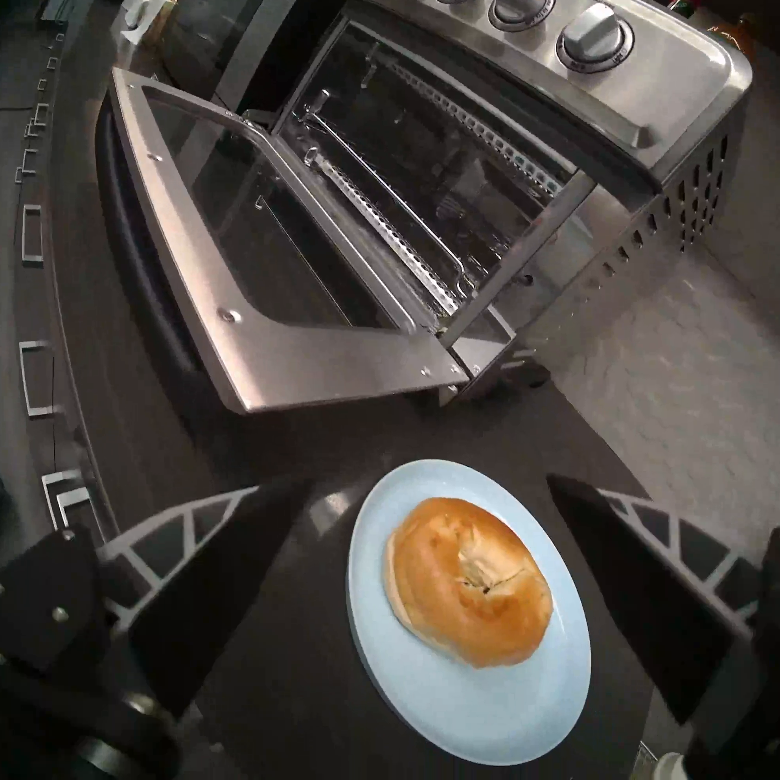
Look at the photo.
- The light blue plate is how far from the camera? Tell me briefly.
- It's 18.0 cm away.
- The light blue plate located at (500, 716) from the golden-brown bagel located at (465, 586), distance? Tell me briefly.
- roughly 8.1 cm
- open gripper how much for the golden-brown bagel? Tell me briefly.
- I'd put it at 9.9 cm.
